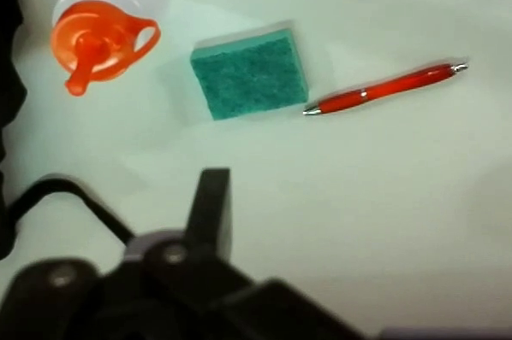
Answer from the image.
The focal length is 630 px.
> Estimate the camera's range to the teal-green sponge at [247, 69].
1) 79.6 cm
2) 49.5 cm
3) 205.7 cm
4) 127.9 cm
2)
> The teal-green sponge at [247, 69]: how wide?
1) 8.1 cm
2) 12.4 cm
1)
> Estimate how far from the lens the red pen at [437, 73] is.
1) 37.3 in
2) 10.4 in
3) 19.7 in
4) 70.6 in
3)
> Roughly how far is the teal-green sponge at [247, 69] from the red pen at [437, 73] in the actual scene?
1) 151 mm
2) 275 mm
1)
